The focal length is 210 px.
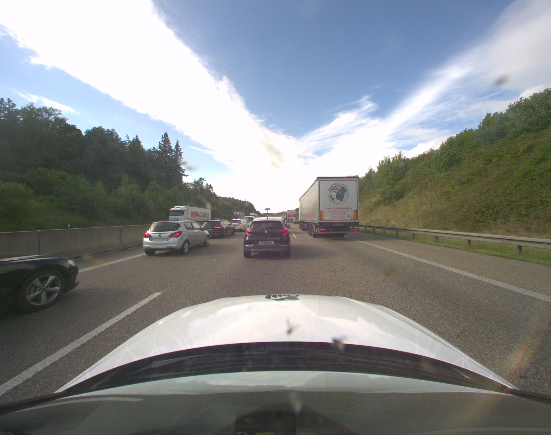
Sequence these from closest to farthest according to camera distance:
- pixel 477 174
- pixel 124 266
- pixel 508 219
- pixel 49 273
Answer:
1. pixel 49 273
2. pixel 124 266
3. pixel 508 219
4. pixel 477 174

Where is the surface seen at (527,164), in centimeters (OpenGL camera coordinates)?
(1516, 311, -1259)

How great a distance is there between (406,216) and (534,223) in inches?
473

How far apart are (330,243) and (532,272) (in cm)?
756

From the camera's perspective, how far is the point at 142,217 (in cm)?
4474

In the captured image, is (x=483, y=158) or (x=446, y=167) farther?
(x=446, y=167)

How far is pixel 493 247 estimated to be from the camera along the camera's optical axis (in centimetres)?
1041

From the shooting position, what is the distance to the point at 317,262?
6.86 metres

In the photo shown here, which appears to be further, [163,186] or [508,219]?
[163,186]

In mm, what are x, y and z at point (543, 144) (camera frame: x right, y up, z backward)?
(15264, 4095, -11897)

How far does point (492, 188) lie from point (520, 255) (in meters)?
9.43

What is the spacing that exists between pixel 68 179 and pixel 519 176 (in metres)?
50.9

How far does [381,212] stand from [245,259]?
89.2ft

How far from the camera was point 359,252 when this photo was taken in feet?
28.1

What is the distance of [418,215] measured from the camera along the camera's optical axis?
20266 mm

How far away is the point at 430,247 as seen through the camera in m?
9.73

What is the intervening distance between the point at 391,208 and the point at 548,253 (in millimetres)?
20941

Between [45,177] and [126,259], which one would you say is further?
[45,177]

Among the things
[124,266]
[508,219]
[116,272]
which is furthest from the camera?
[508,219]

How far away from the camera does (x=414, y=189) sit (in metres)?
28.9

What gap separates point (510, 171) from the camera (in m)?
14.0

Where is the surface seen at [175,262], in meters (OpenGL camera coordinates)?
(-3.69, -1.62, -7.34)

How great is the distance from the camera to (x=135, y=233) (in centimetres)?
1171
